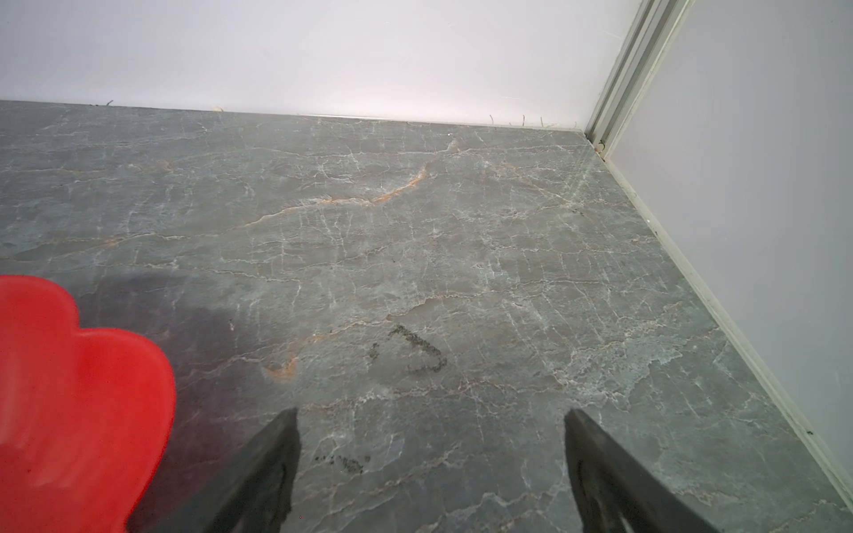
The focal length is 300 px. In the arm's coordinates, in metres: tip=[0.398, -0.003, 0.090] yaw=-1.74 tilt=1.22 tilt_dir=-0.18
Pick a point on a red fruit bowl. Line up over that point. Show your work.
Red fruit bowl: pixel (87, 383)
Where the gripper would land: (420, 475)
Offset right in the picture ≈ -0.150 m
Offset up in the picture ≈ 0.025 m
Picture right, in the arm's axes = (cos(yaw), sin(yaw)) = (cos(-1.74), sin(-1.74)) = (-0.168, -0.986)
Picture up, in the arm's axes = (-sin(yaw), cos(yaw)) = (0.986, -0.168)
Move = offset right * picture right + offset up * picture up = -0.150 * (-0.168, -0.986) + 0.025 * (0.986, -0.168) = (0.050, 0.144) m
New position = tip + move = (0.398, -0.003) + (0.050, 0.144) = (0.448, 0.141) m
Distance to move = sqrt(0.050^2 + 0.144^2) = 0.152 m
Lined up already (within 0.02 m)? 0.152 >= 0.02, so no
